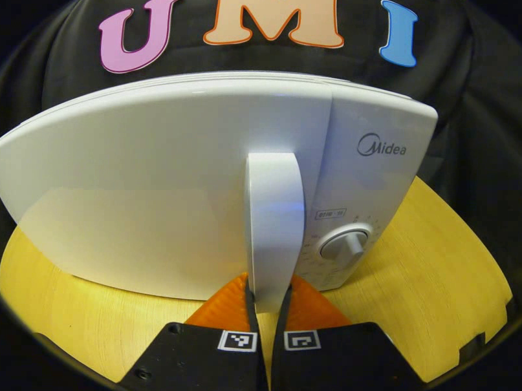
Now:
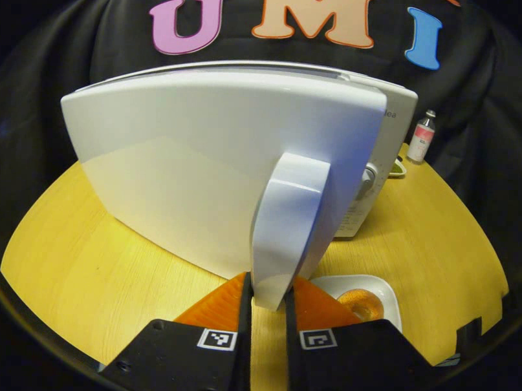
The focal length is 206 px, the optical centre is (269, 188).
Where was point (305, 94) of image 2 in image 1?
moved
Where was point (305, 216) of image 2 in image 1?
moved
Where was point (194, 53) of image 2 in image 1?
[142, 69]
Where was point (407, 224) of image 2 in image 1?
[401, 254]
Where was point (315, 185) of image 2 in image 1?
moved
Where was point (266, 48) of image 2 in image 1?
[221, 56]
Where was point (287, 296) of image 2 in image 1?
on the gripper
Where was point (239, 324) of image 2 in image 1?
on the gripper
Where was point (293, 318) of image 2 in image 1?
on the gripper
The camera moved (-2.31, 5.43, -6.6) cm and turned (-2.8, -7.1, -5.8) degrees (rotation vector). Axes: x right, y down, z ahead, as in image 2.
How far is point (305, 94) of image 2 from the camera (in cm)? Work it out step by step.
Same point in image 1: it moved, so can't triangulate
Depth ≈ 6.7 cm
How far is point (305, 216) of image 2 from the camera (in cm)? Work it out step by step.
Same point in image 1: it moved, so can't triangulate
Depth ≈ 7.2 cm
